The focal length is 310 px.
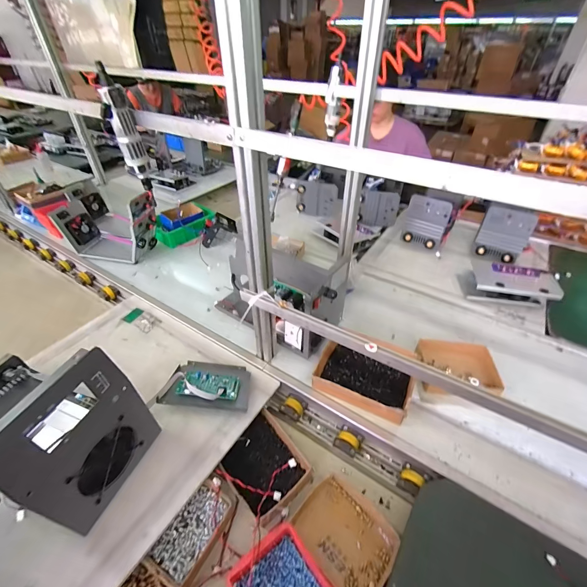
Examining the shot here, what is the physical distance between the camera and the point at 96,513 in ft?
1.805

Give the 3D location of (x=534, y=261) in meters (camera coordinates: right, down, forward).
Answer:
(0.944, -0.125, 1.205)

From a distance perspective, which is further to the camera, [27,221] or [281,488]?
[27,221]

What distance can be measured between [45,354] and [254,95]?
34.46 inches

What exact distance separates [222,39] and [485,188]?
37.0cm

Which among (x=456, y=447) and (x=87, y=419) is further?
(x=456, y=447)

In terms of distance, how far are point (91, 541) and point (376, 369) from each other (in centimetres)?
65.4

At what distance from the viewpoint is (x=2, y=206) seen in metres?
1.441

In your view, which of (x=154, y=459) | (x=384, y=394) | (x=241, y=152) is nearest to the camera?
(x=241, y=152)

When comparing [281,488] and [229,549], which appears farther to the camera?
[281,488]

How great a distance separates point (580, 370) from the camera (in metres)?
0.814

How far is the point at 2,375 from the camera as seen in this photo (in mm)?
730

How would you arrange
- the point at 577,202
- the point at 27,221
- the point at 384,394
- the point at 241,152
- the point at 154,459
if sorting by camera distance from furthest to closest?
the point at 27,221, the point at 384,394, the point at 154,459, the point at 241,152, the point at 577,202

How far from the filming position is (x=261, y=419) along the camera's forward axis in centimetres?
75.5

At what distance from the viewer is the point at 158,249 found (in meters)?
1.259

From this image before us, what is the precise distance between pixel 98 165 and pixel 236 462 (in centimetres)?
178.8

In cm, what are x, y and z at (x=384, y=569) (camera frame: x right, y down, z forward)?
(16.5, 49.9, 55.9)

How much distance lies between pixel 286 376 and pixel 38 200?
1290 millimetres

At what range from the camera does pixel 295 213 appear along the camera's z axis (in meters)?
1.512

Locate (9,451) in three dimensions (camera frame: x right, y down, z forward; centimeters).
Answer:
(-35.5, 19.8, 38.5)

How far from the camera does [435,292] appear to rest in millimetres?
1069

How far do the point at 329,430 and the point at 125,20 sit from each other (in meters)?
1.548

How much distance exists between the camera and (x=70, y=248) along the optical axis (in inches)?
47.93
